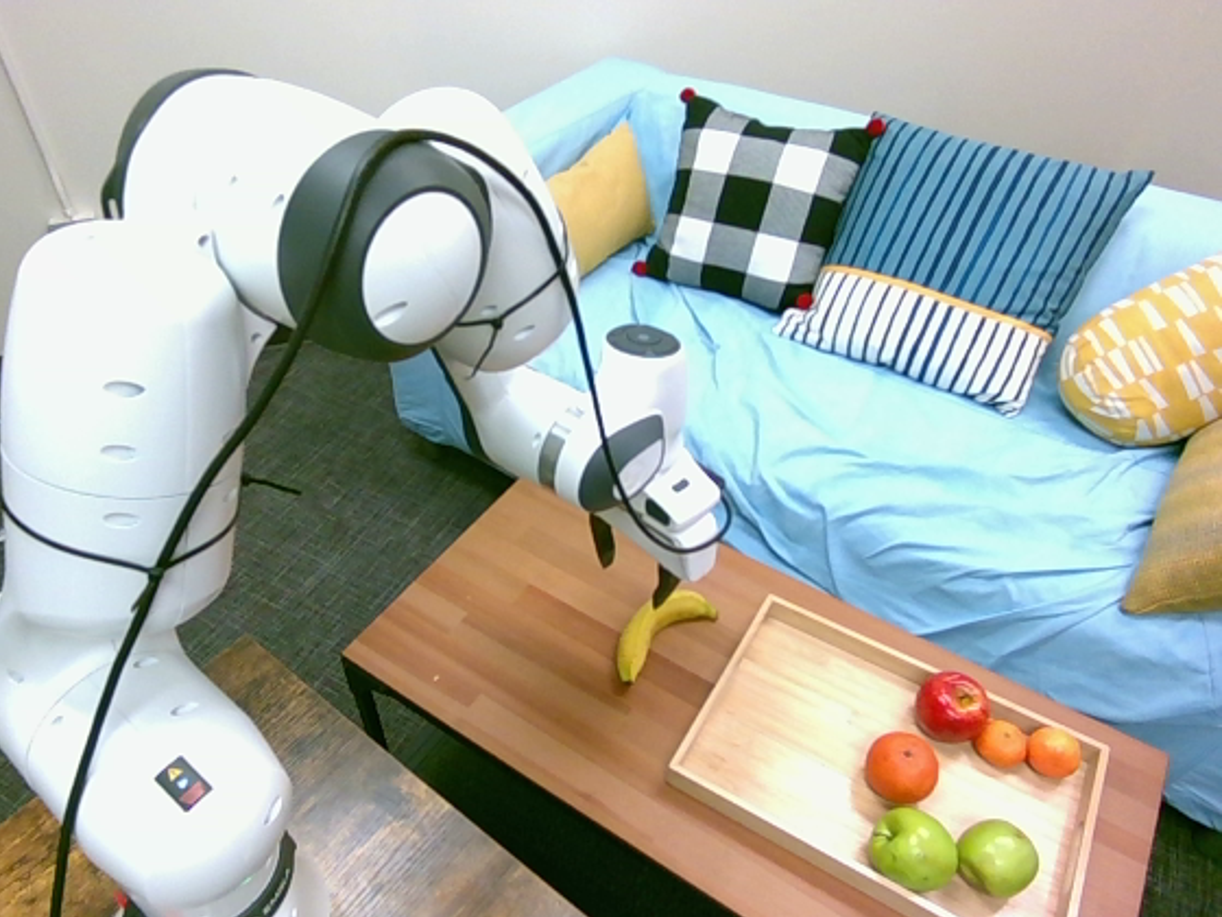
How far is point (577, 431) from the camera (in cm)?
76.9
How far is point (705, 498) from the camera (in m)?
0.87
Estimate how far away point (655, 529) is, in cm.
92.2
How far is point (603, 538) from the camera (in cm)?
103.5
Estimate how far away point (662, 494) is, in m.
0.87
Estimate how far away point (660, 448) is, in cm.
80.5
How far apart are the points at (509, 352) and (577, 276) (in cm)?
6.9
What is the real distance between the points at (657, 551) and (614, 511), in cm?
6.9
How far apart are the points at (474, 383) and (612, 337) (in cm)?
14.0
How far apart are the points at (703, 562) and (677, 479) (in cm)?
9.4
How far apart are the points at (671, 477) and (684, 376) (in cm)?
11.1
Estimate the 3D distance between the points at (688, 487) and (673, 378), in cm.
12.6
